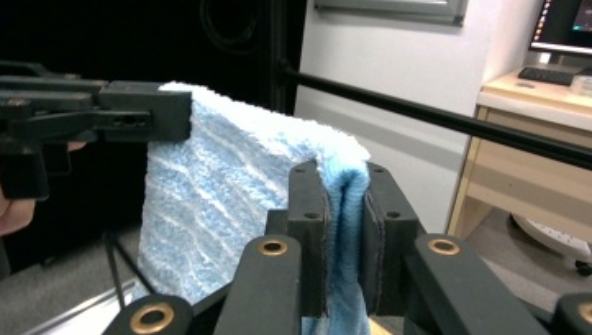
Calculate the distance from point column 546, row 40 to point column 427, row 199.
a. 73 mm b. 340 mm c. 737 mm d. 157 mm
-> c
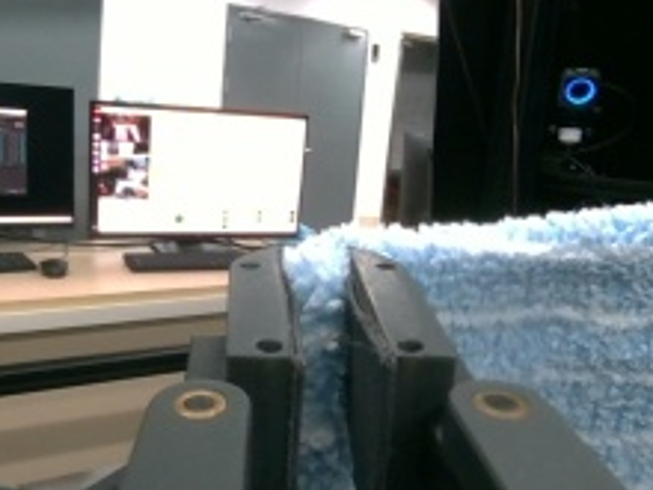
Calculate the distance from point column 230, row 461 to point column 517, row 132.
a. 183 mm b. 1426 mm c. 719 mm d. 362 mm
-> b
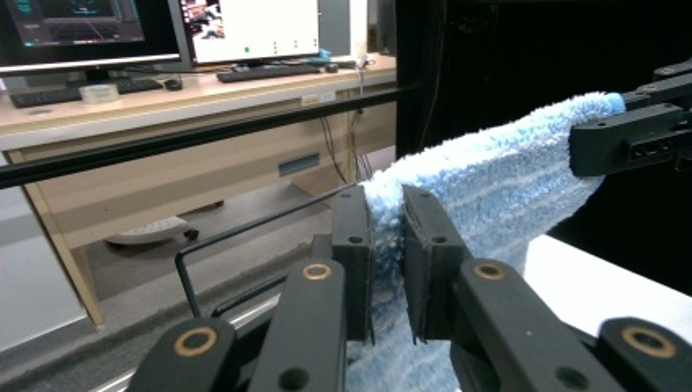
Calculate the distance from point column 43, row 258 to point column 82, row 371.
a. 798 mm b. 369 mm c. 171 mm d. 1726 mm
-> b
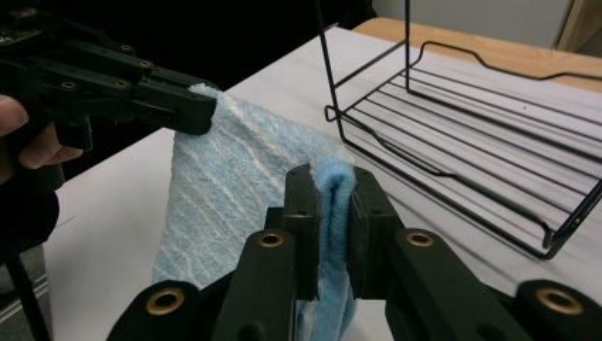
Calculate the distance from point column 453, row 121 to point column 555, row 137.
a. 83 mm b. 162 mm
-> a
